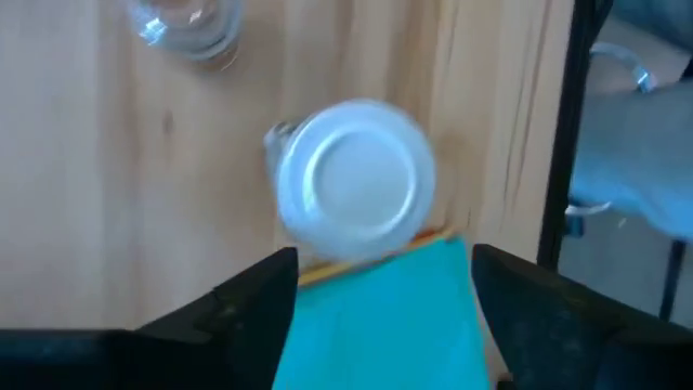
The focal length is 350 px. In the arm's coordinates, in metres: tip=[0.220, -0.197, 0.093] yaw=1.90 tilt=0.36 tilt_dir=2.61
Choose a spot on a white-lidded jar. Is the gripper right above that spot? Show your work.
White-lidded jar: at (355, 181)
Spot straight below the gripper: (381, 259)
Error right in the picture ≈ -0.012 m
Error up in the picture ≈ 0.025 m
Picture right, in the arm's axes = (cos(yaw), sin(yaw)) = (cos(1.90), sin(1.90)) = (-0.323, 0.946)
Picture up, in the arm's axes = (-sin(yaw), cos(yaw)) = (-0.946, -0.323)
Move = error right * picture right + error up * picture up = -0.012 * (-0.323, 0.946) + 0.025 * (-0.946, -0.323) = (-0.020, -0.019) m
Target = tip + move = (0.220, -0.197) + (-0.020, -0.019) = (0.200, -0.216) m
Length of the move = sqrt((-0.020)^2 + (-0.019)^2) = 0.028 m
Lined up (within 0.02 m)? 0.028 >= 0.02, so no
